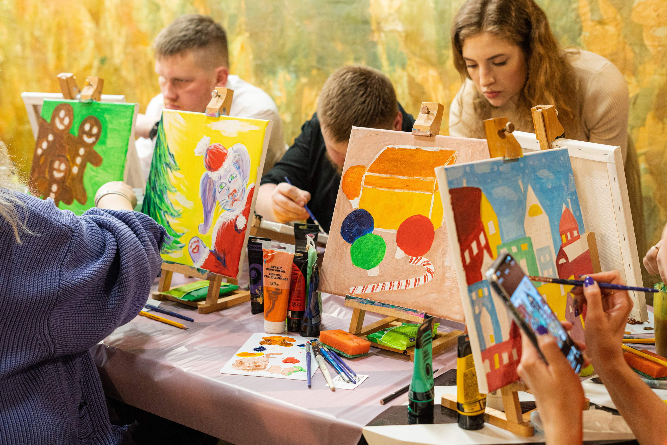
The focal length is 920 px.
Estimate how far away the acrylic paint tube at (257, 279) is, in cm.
179.2
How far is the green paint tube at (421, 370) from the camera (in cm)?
134.7
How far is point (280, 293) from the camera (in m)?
1.67
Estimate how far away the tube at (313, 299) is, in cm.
167.3
